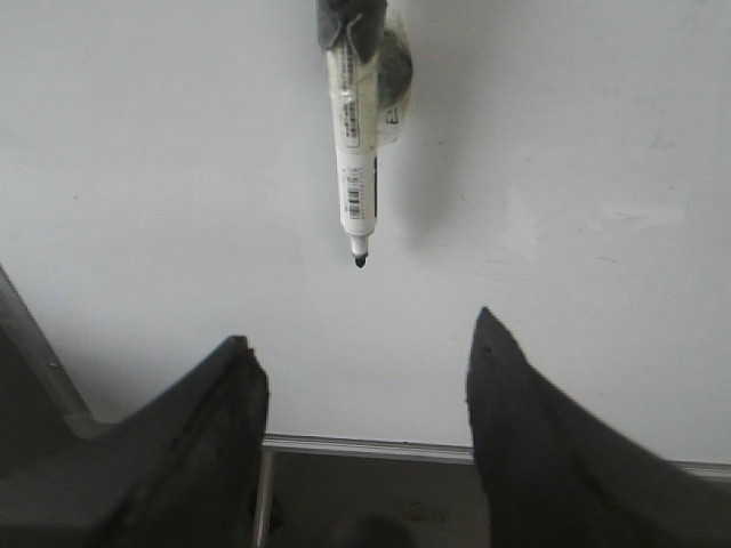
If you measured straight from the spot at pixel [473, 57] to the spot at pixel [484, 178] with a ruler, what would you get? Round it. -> 0.05 meters
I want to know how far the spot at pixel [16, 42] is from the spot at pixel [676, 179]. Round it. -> 0.24 meters
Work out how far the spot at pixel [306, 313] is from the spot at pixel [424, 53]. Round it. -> 0.14 meters
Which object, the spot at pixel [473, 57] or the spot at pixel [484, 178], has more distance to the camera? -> The spot at pixel [484, 178]
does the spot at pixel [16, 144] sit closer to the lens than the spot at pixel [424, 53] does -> Nope
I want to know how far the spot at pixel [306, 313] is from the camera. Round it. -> 0.28 meters
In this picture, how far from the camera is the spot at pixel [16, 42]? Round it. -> 0.20 meters
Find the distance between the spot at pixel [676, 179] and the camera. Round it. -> 0.21 meters
